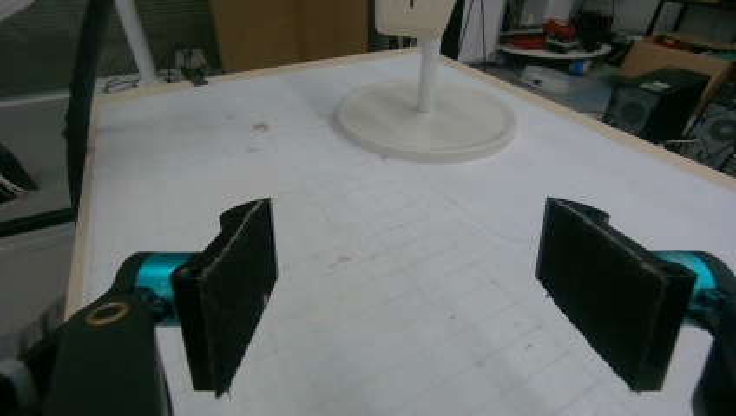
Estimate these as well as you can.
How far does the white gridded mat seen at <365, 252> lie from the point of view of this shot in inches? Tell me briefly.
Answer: Maybe 10.7 inches.
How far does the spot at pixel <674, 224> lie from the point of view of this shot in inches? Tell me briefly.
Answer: Maybe 11.6 inches.
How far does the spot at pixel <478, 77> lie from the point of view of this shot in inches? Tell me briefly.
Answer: Maybe 23.6 inches.
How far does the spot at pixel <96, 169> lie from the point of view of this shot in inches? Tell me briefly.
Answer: Maybe 14.3 inches.
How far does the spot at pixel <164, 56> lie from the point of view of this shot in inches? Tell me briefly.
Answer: Maybe 102.1 inches.
